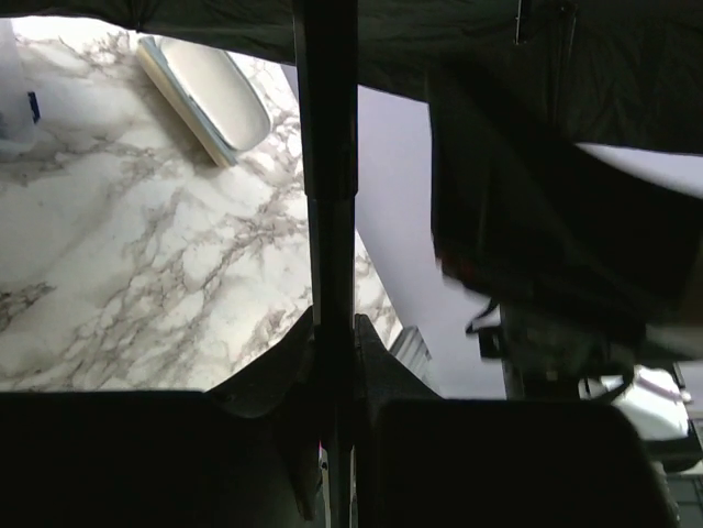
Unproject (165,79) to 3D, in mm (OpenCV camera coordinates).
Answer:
(-230, -230, 518)

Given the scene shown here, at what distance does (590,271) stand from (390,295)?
794 mm

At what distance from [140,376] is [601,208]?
0.444 meters

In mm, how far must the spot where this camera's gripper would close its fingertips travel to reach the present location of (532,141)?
101

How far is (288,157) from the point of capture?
2.481 feet

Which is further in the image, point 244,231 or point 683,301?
point 244,231

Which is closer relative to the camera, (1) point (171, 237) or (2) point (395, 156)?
(1) point (171, 237)

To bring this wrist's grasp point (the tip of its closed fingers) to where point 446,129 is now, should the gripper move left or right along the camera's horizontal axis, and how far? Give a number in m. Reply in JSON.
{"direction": "right", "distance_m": 0.043}

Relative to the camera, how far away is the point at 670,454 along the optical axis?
0.412 meters

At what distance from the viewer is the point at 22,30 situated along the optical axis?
438 mm

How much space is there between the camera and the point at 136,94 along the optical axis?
1.736 feet

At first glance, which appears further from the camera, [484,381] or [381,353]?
[484,381]

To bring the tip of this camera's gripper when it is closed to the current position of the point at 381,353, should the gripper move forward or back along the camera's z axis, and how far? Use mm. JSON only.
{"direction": "back", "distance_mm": 48}

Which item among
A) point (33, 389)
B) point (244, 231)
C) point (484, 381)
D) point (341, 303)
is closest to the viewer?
point (341, 303)

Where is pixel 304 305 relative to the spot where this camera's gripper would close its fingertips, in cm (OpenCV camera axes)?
(-7.3, 3.9, 54.1)

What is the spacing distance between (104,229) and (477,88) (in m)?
0.430

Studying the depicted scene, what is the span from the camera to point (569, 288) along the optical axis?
0.591ft

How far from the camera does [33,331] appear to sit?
0.377 metres

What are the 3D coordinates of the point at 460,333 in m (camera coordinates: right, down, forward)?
(0.232, 0.141, 0.939)

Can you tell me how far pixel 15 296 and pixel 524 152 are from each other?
42.5 centimetres

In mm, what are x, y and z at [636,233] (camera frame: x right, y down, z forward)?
(111, -14, 167)

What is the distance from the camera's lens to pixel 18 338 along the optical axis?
36.6 cm

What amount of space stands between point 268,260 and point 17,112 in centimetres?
34.3

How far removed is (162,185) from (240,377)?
0.506m

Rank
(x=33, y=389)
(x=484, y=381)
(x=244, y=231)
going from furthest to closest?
(x=484, y=381) > (x=244, y=231) > (x=33, y=389)

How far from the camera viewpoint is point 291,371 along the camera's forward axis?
0.293ft

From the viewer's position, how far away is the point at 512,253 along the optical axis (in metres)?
0.191
